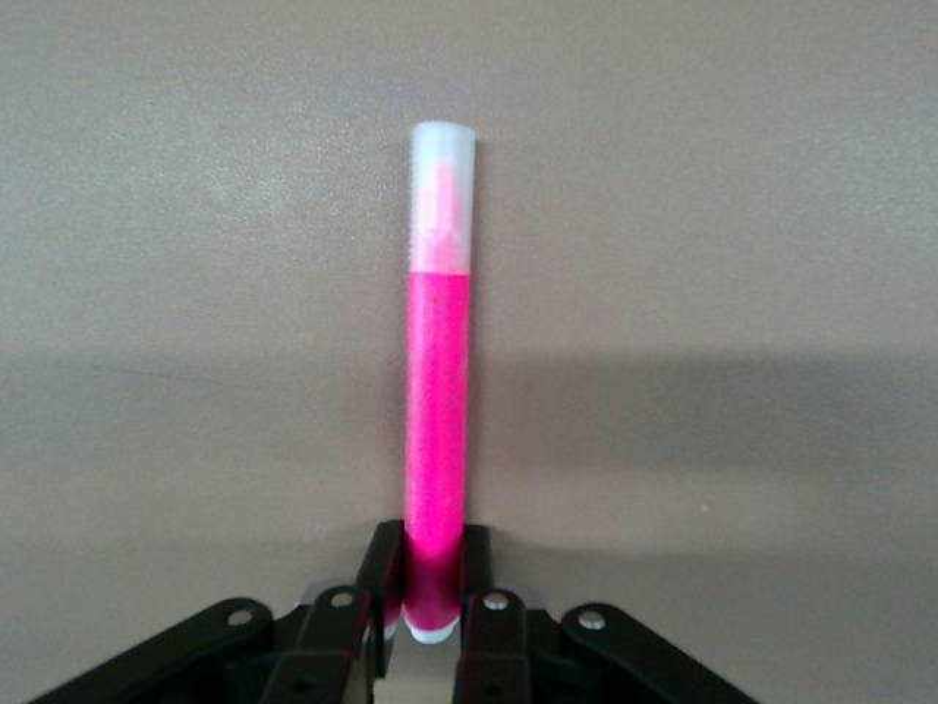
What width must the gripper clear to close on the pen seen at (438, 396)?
It's about 0.015 m across.
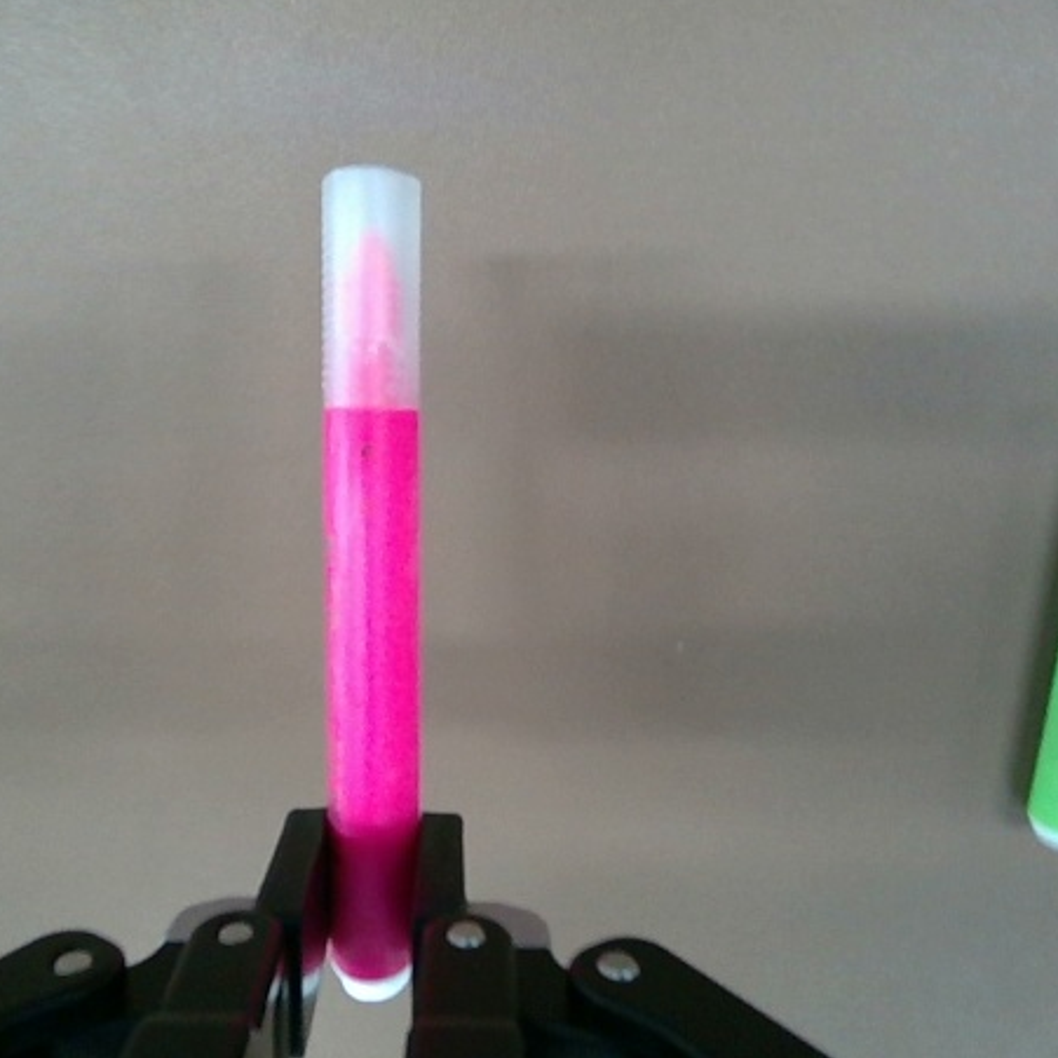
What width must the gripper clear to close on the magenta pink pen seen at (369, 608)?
It's about 0.015 m across.
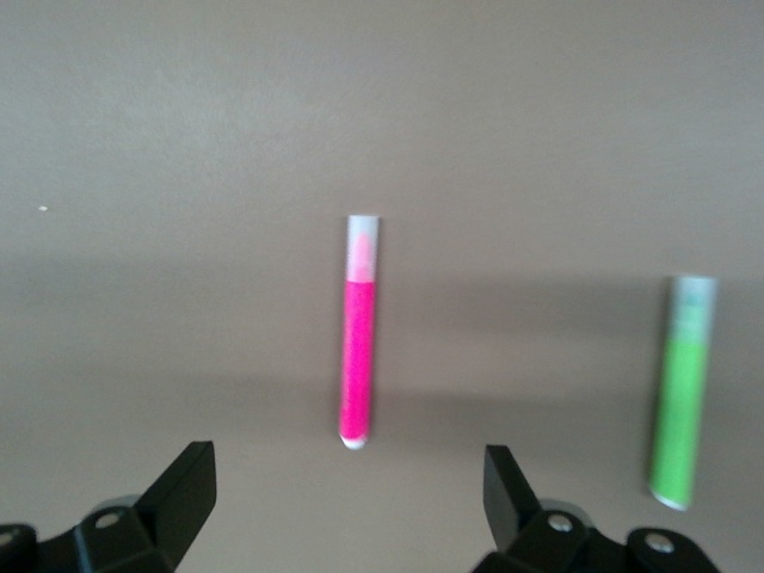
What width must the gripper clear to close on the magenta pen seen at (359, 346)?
It's about 0.017 m across.
